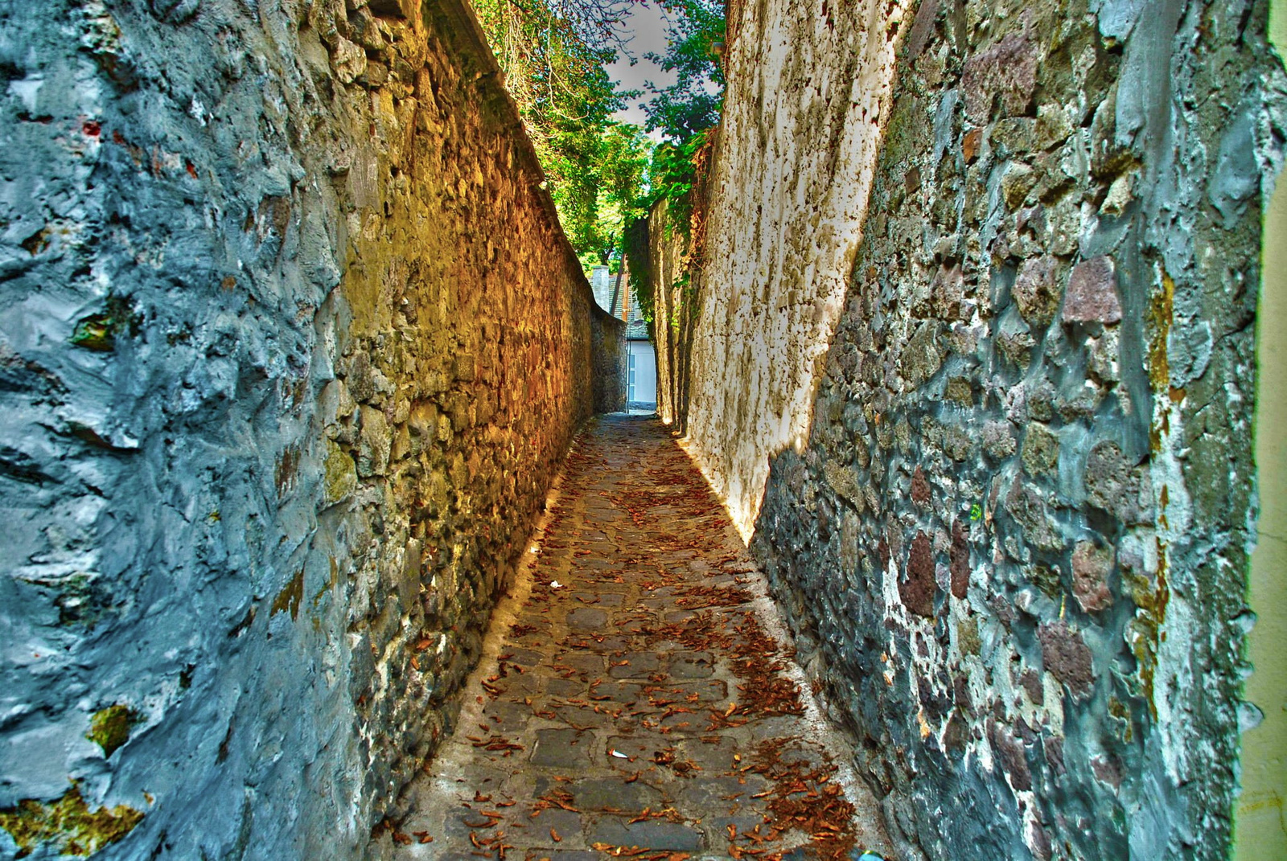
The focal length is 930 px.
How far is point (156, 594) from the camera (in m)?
1.60
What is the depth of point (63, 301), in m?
1.48
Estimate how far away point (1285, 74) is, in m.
1.47
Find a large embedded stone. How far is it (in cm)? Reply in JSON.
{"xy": [1001, 79], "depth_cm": 229.6}
